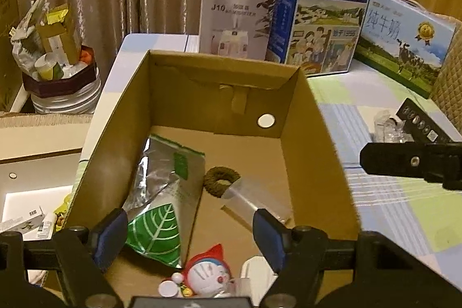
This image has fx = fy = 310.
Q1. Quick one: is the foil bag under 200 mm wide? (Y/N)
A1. Y.

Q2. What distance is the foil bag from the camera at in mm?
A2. About 325 mm.

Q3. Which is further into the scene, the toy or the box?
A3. The box.

